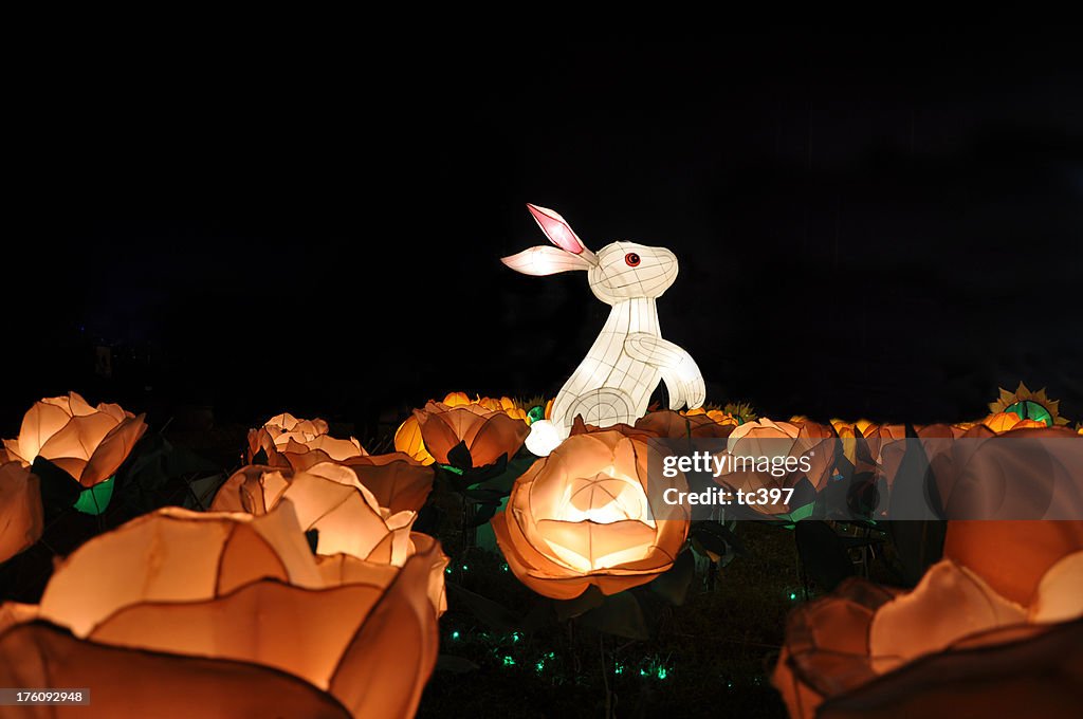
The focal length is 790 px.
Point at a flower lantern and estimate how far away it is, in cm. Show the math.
Pixel: (331, 514)
Endpoints: (234, 474), (444, 563)
Size in pixels = √((444 − 234)² + (563 − 474)²) = 228 px
Physical size ≈ 56.7 cm
Distance = focal length × physical size / size in pixels = 790 × 56.7 / 228 = 196.5 cm
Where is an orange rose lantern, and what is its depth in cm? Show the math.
Pixel: (470, 432)
Endpoints: (418, 425), (526, 438)
Size in pixels = √((526 − 418)² + (438 − 425)²) = 109 px
Physical size ≈ 50.5 cm
Distance = focal length × physical size / size in pixels = 790 × 50.5 / 109 = 366.0 cm
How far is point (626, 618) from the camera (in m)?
2.45
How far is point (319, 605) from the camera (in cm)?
160.7
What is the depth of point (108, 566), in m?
1.63
